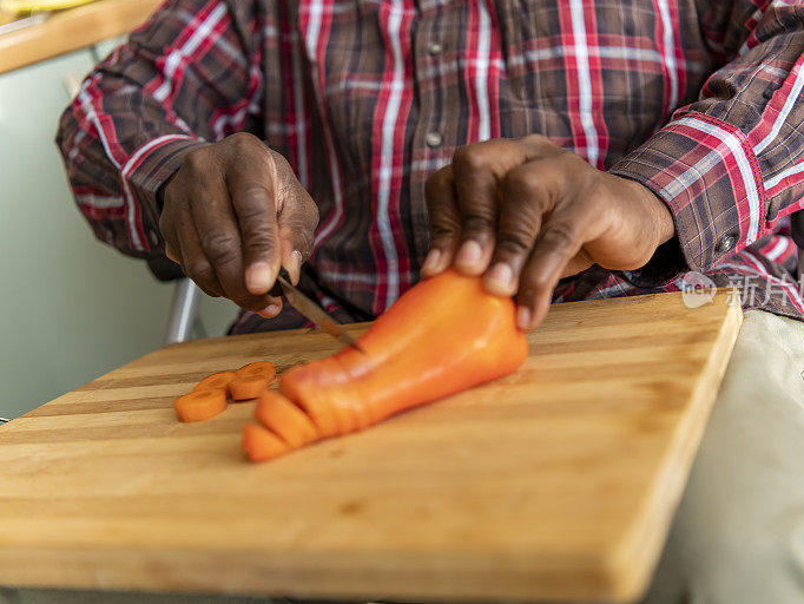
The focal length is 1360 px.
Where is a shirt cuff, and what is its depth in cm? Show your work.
Position in the image: (700, 191)
Endpoints: (686, 112), (713, 266)
Size in pixels = √((713 - 686)² + (266 - 112)²) = 156 px
Physical size ≈ 8.2 cm
Depth = focal length × physical size / size in pixels = 1360 × 8.2 / 156 = 71.5 cm
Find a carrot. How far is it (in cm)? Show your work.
Position in the image: (410, 358)
Endpoints: (264, 424), (514, 310)
Size in pixels = √((514 - 264)² + (424 - 310)²) = 275 px
Physical size ≈ 12.4 cm
Depth = focal length × physical size / size in pixels = 1360 × 12.4 / 275 = 61.3 cm
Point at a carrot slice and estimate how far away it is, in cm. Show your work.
Position in the image: (285, 419)
Endpoints: (259, 398), (312, 441)
Size in pixels = √((312 - 259)² + (441 - 398)²) = 68 px
Physical size ≈ 3.0 cm
Depth = focal length × physical size / size in pixels = 1360 × 3.0 / 68 = 60.0 cm
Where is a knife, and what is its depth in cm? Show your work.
Position in the image: (310, 309)
Endpoints: (276, 280), (366, 352)
Size in pixels = √((366 - 276)² + (352 - 280)²) = 115 px
Physical size ≈ 5.6 cm
Depth = focal length × physical size / size in pixels = 1360 × 5.6 / 115 = 66.2 cm
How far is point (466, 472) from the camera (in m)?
0.548
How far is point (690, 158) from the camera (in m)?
0.707
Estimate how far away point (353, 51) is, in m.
0.885
